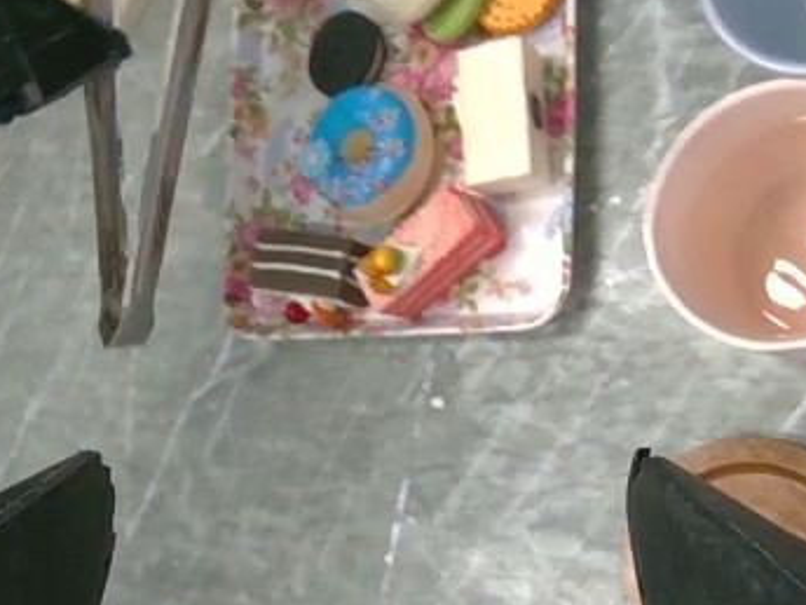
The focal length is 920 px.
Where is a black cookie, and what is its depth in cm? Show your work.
Position in the image: (350, 48)
Endpoints: (349, 12), (349, 87)
Apparent span = 87 − 12 = 75 px
Physical span ≈ 4.1 cm
Distance from the camera = focal length × physical span / apparent span = 920 × 4.1 / 75 = 50.3 cm
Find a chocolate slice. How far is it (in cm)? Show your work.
Position in the image: (298, 263)
Endpoints: (306, 296), (317, 233)
Apparent span = √((317 − 306)² + (296 − 233)²) = 64 px
Physical span ≈ 3.3 cm
Distance from the camera = focal length × physical span / apparent span = 920 × 3.3 / 64 = 47.4 cm
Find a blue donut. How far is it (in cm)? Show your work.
Position in the image: (376, 111)
Endpoints: (316, 190), (404, 102)
Apparent span = √((404 − 316)² + (190 − 102)²) = 124 px
Physical span ≈ 6.2 cm
Distance from the camera = focal length × physical span / apparent span = 920 × 6.2 / 124 = 46.0 cm
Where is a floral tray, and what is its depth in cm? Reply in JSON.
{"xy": [516, 291], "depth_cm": 43.8}
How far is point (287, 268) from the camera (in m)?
0.486
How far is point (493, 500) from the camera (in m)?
0.441
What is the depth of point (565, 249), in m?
0.411
